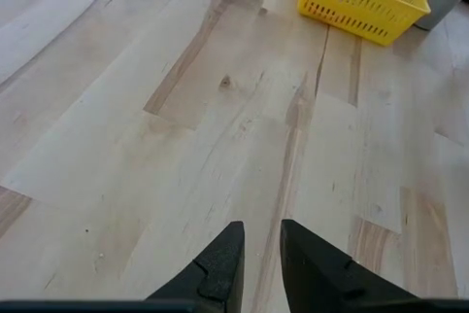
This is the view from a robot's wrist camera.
> What's the spacing between the jaw tips and the yellow tray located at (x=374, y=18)?
37.0 centimeters
